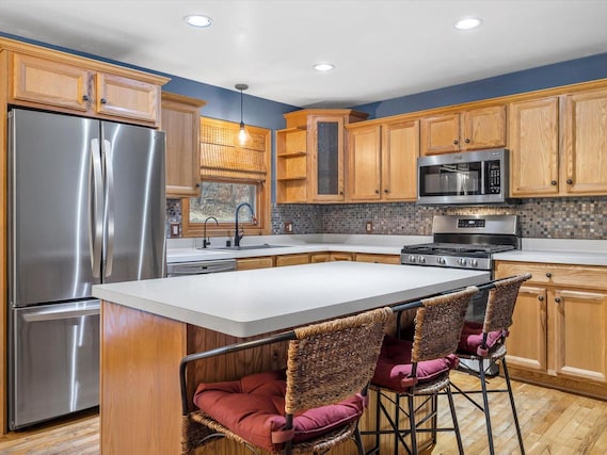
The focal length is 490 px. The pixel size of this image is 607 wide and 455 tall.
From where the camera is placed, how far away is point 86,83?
2.90 meters

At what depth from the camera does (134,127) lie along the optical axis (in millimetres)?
3050

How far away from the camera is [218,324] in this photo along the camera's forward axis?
1302 millimetres

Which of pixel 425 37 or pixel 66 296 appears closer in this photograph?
pixel 66 296

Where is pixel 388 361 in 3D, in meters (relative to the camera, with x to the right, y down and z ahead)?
(0.31, 0.50, 1.80)

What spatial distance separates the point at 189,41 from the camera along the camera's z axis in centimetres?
330

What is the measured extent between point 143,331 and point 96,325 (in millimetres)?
1377

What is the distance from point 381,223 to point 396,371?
135 inches

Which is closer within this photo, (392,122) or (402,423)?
(402,423)

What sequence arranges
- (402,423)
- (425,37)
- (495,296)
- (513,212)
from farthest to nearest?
(513,212), (425,37), (402,423), (495,296)

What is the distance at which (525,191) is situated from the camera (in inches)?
145

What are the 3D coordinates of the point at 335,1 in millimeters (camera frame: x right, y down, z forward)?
(180, -1272, 2738)

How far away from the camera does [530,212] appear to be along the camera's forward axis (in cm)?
395

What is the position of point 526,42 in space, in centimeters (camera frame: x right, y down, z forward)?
(153, -127, 336)

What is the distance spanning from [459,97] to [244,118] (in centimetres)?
199

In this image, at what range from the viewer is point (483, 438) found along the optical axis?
254 centimetres

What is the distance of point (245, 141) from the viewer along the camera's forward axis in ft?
14.0

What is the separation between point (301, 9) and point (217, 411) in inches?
91.6

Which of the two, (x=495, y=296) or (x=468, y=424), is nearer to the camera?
(x=495, y=296)

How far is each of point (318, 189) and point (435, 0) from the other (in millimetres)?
2350

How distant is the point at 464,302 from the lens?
1.74 metres

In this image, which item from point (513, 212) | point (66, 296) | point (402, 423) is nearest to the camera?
point (402, 423)

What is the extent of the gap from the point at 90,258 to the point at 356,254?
230cm
